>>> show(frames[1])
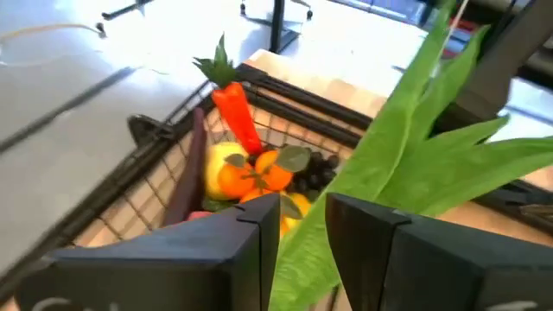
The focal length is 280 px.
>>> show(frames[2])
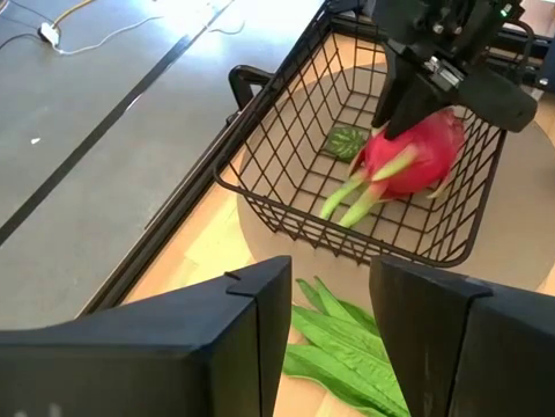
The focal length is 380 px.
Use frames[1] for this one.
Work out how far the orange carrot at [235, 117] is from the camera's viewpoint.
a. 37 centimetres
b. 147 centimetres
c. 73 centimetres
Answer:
a. 37 centimetres
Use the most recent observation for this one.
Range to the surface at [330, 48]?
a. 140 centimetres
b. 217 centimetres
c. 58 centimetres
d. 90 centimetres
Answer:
c. 58 centimetres
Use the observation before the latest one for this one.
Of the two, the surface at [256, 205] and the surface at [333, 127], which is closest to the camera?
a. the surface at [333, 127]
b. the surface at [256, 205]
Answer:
b. the surface at [256, 205]
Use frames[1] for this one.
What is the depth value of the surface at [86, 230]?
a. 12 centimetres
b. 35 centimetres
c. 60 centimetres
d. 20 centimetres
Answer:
b. 35 centimetres
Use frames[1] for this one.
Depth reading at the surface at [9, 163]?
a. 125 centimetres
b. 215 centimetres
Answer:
a. 125 centimetres
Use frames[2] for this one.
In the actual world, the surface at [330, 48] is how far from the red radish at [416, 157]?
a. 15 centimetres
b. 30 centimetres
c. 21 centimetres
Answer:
b. 30 centimetres
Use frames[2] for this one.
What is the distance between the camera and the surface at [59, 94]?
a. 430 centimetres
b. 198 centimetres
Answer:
b. 198 centimetres
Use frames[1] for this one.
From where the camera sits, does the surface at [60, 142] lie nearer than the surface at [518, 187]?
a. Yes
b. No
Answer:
b. No
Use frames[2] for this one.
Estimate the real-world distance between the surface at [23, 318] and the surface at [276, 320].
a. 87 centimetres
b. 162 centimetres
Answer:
b. 162 centimetres
